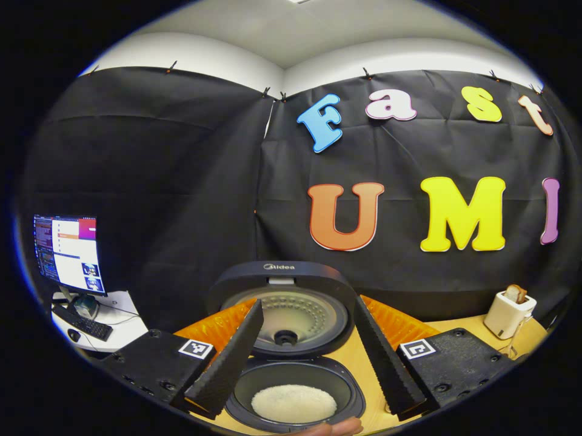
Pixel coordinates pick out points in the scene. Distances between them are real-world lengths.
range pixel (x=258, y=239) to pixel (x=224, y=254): 0.191 m
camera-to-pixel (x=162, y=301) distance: 0.653 m
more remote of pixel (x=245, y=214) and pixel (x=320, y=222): pixel (x=245, y=214)
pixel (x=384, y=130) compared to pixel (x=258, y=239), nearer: pixel (x=384, y=130)
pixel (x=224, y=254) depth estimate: 0.837 m
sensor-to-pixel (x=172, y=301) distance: 0.679 m
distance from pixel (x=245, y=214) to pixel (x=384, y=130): 0.767 m
